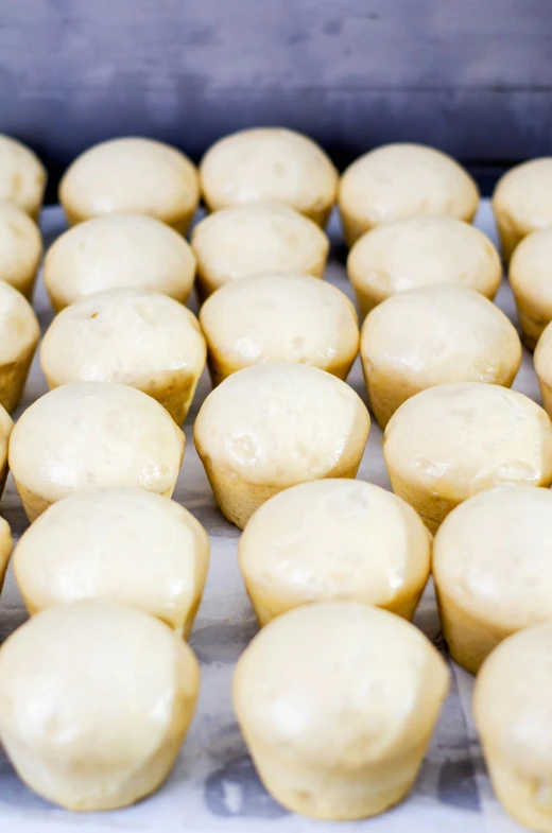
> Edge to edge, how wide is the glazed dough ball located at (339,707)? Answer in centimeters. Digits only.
6.9
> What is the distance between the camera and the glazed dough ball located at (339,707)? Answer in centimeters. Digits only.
45.1
